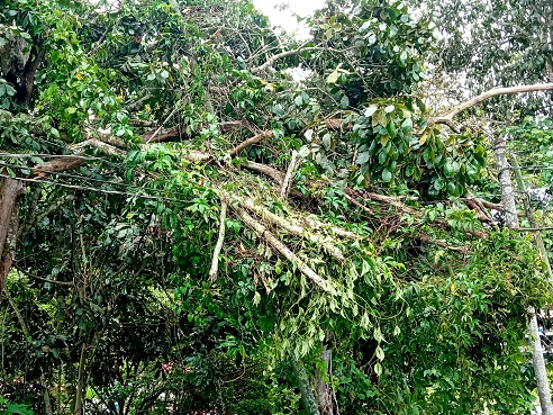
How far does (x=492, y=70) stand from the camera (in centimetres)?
940

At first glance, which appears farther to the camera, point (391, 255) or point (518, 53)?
point (518, 53)

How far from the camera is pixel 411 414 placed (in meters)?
6.20

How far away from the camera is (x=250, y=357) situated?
6.82 meters

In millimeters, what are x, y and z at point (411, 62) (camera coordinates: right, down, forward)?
(1262, -1363, 6083)

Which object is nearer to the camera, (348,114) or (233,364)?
(348,114)

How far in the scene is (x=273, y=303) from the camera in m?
4.86

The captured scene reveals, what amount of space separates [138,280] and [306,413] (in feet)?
7.63

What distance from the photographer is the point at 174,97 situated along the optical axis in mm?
5938

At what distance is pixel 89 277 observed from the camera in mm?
6841

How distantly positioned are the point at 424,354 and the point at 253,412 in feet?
7.91

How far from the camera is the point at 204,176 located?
4793mm

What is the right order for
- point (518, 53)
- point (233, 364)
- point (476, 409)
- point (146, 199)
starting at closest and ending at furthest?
point (146, 199) → point (476, 409) → point (233, 364) → point (518, 53)

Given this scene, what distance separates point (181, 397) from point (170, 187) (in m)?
3.77

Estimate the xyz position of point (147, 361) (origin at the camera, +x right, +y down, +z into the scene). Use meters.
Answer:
(-1.58, 1.90, 7.65)

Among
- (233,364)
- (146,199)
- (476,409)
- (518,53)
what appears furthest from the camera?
(518,53)

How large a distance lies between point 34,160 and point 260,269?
2.13 meters

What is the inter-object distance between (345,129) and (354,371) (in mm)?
2308

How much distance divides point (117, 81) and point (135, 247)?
5.66 feet

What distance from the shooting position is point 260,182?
5066 millimetres

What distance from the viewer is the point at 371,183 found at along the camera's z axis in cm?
576

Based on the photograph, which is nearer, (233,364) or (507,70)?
(233,364)

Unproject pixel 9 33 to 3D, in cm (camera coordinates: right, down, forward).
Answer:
(-219, -143, 500)
